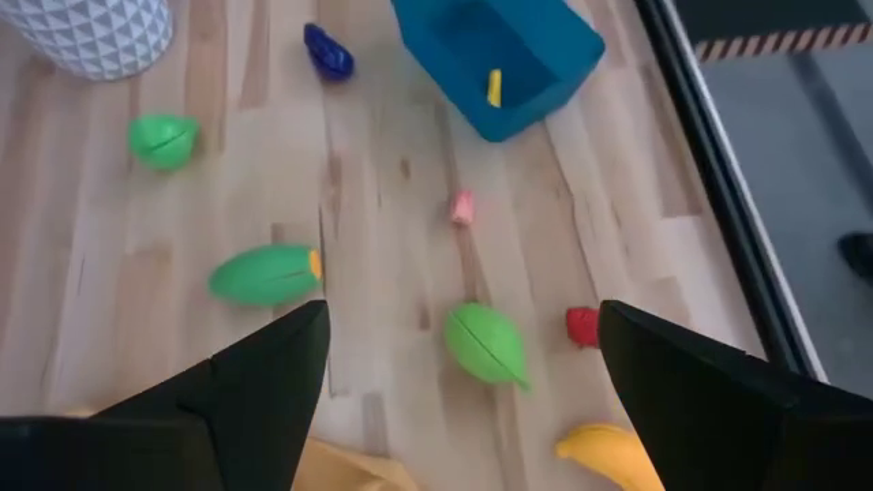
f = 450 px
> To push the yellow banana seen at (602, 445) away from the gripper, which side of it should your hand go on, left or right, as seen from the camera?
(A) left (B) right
A
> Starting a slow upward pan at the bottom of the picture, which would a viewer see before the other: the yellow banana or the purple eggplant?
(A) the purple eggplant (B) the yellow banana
B
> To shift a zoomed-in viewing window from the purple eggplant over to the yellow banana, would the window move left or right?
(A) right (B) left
A
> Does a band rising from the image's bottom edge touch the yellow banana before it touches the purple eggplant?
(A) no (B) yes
B
